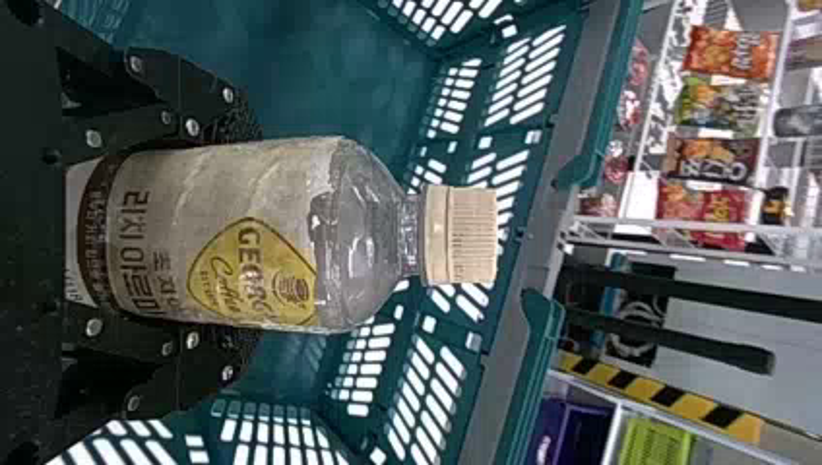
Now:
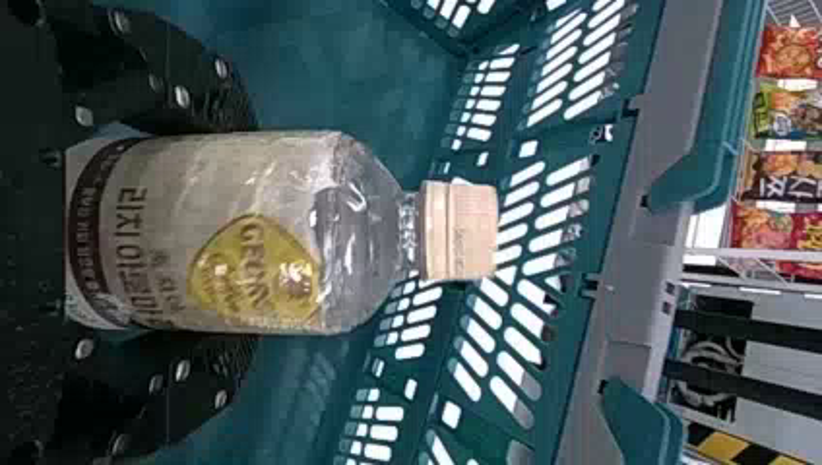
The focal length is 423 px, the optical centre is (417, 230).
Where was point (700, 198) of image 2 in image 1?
[582, 182]
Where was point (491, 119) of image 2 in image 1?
[459, 116]
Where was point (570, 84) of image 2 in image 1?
[515, 98]
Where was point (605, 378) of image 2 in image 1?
[524, 288]
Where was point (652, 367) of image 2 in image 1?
[549, 279]
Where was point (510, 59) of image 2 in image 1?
[474, 70]
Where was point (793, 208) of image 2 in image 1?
[705, 186]
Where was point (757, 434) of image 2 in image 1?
[670, 377]
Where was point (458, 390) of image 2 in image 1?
[434, 307]
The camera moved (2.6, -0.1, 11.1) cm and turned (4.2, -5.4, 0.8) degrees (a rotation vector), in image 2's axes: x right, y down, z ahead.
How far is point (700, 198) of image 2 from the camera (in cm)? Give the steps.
In image 1: (582, 182)
Lens distortion: small
With the camera's turn undone = (582, 182) rotated by (-4.2, 5.4, -0.8) degrees = (628, 209)
Disparity in x = 628 - 700 = -72 px
Pixels from centre = 628 - 417 = 211 px
Depth = (focal length * move right - pixels from centre * move ahead) / disparity = (423 * 2.6 - 211 * 11.1) / (-72) = (1099.8 - 2342.1) / (-72) = -1242.3 / (-72) = 17.3 cm
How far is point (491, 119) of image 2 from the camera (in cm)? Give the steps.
In image 1: (459, 116)
Lens distortion: small
With the camera's turn undone = (459, 116) rotated by (-4.2, 5.4, -0.8) degrees = (497, 147)
Disparity in y = 147 - 119 = 28 px
Pixels from centre = 147 - 230 = -83 px
Depth = (focal length * move down - pixels from centre * move ahead) / disparity = (423 * (-0.1) - (-83) * 11.1) / 28 = (-42.3 - (-921.3)) / 28 = 879 / 28 = 31.4 cm
